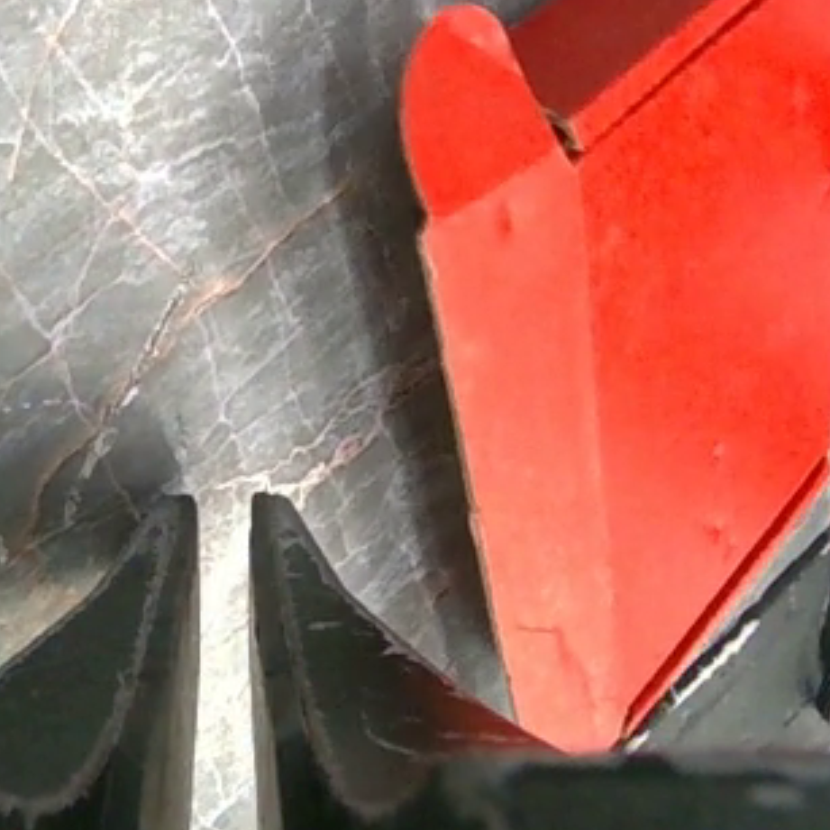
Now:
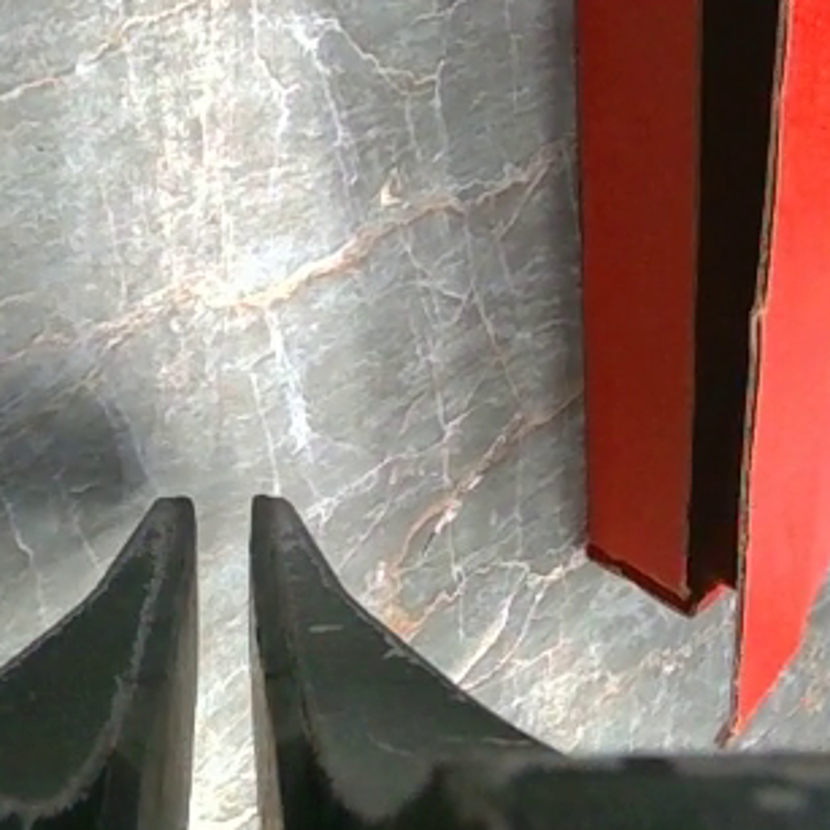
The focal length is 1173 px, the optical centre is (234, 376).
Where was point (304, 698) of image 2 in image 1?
on the gripper
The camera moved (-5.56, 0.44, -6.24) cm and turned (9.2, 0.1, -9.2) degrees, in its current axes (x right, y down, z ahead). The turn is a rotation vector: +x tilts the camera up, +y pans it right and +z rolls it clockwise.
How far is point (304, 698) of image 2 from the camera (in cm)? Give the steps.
Same point in image 1: it moves with the camera, so can't triangulate
Estimated depth ≈ 8.5 cm
